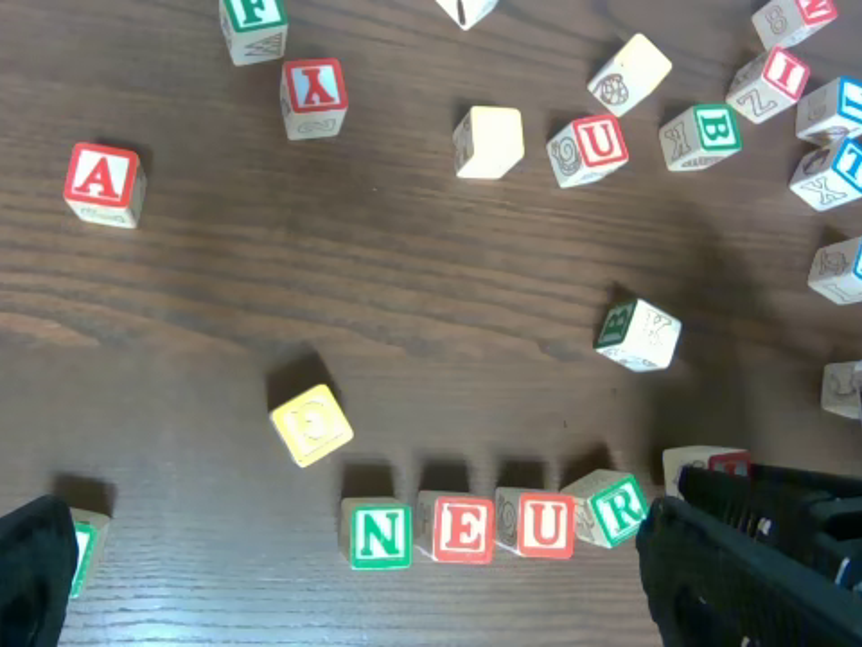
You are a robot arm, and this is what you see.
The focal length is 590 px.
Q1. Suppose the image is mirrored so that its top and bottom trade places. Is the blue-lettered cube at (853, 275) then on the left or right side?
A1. right

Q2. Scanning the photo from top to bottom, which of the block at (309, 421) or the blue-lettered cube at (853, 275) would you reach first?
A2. the blue-lettered cube

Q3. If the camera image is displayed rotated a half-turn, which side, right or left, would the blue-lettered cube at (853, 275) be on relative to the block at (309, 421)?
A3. left

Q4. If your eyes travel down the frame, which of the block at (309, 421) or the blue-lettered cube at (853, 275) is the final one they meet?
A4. the block

